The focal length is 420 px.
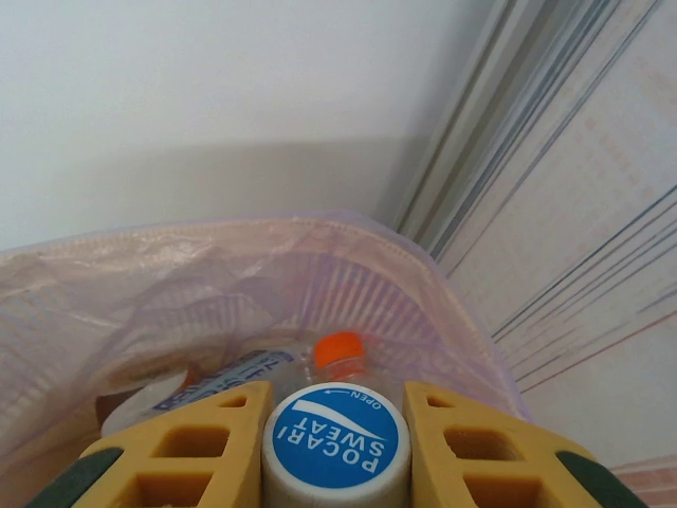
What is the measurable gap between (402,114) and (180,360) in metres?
0.28

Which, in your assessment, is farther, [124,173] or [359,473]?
[124,173]

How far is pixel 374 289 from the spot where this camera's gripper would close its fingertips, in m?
0.12

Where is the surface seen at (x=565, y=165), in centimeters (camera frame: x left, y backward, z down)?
(-14.1, -25.4, -5.3)

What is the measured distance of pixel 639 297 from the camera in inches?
8.43

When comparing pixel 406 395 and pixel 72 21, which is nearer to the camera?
pixel 406 395

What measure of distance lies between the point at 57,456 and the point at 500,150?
361 mm

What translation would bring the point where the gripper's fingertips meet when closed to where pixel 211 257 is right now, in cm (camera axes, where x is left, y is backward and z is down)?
(6.2, -11.2, -3.1)

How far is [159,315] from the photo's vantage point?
0.23m

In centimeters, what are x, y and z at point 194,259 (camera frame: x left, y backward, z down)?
(6.9, -20.2, 0.4)

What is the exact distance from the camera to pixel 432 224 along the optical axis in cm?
40.1

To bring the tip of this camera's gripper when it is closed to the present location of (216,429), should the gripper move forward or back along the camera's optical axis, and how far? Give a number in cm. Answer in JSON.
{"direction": "back", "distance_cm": 2.2}

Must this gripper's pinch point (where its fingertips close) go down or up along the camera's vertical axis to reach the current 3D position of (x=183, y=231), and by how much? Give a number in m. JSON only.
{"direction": "up", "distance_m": 0.043}

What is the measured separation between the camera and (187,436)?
2.81 inches

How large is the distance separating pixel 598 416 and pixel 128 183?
0.42 metres

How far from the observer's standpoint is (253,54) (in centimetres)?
31.4

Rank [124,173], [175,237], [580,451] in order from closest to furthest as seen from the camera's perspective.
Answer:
1. [580,451]
2. [175,237]
3. [124,173]

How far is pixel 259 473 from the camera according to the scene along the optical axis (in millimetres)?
67

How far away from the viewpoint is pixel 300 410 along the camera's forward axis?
8.0cm

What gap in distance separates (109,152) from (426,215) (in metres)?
0.29

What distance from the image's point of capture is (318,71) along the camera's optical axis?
33.5 centimetres

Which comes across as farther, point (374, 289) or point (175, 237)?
point (374, 289)

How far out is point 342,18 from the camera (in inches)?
11.93

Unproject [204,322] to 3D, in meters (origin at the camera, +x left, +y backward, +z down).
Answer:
(0.076, -0.242, 0.041)

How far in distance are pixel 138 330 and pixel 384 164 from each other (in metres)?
0.30

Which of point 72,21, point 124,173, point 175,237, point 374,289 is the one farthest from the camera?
point 124,173

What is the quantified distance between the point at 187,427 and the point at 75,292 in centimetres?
15.5
